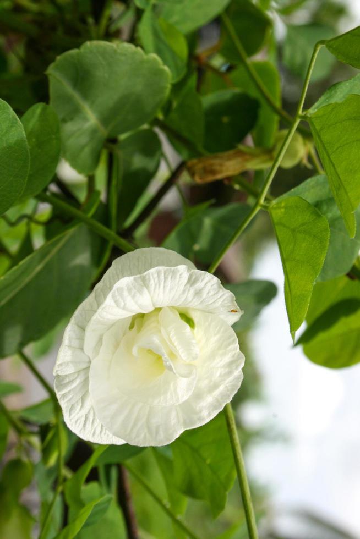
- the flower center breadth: 1.8 centimetres
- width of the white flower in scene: 4.9 centimetres
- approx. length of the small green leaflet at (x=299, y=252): 3.4 centimetres
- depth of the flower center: 20.5 centimetres
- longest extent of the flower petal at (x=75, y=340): 4.4 centimetres
